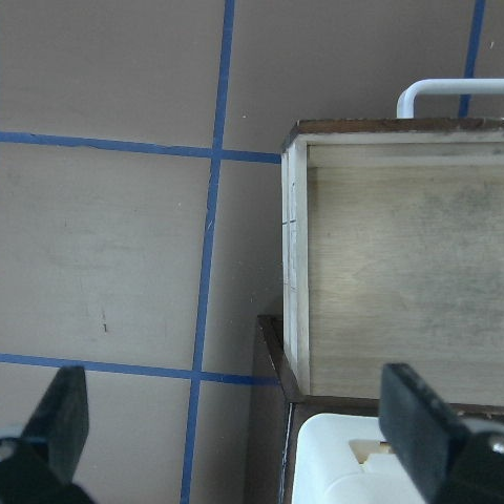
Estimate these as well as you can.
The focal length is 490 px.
- Operator check: the white bar handle at (428,86) left or right of TCP? Tell me briefly.
- Right, as far as I can tell.
- up/down in my cam frame to face the white bar handle at (428,86)
Answer in a sentence.
- That's a move up.
- Question for the scene: gripper goes 9.6 cm ahead in its facing direction — is the white bar handle at (428,86) still beyond it? Yes or no?
- yes
